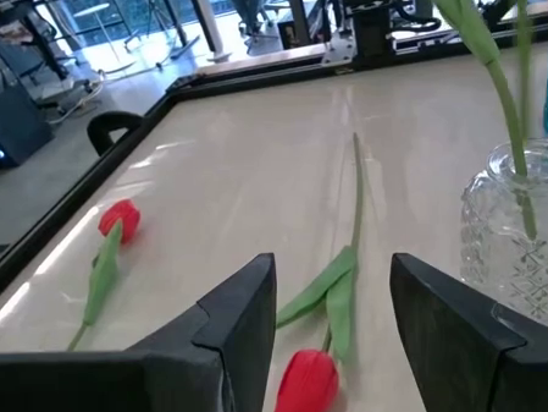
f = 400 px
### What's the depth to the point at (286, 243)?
354 mm

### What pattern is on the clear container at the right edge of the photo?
It has a cut-glass pattern of crisscrossing lines that form diamond shapes.

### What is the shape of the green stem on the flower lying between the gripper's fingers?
Long and thin

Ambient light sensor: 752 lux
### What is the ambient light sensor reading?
The ambient light sensor reads 752 lux.

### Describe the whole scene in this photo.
Two dark gripper fingers reach over a shiny, pale tabletop with a black edge, where two red tulips are lying. A clear glass vase holding green stems stands at the right. Behind the table is a room with a grey floor, various equipment and large windows.

